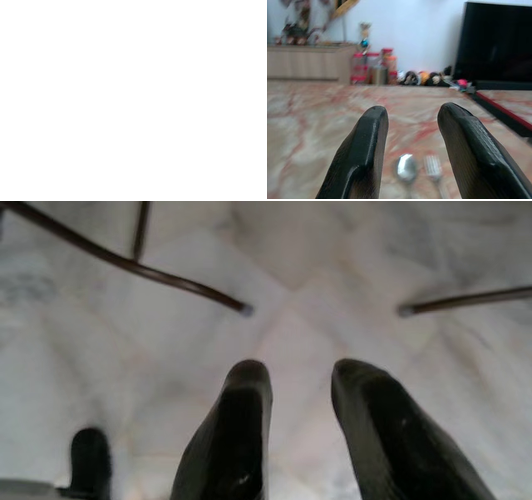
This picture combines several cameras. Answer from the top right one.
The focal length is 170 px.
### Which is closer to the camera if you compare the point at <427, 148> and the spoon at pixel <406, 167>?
Going with the spoon at pixel <406, 167>.

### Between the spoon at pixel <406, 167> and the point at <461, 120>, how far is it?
27.9 cm

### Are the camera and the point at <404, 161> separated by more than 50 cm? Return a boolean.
false

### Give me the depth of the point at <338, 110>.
It's about 57.8 cm away.

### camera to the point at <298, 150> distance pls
Its depth is about 37.4 cm.

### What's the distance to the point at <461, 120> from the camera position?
The camera is 7.5 cm from the point at <461, 120>.

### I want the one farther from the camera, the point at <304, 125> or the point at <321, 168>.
I think the point at <304, 125>.

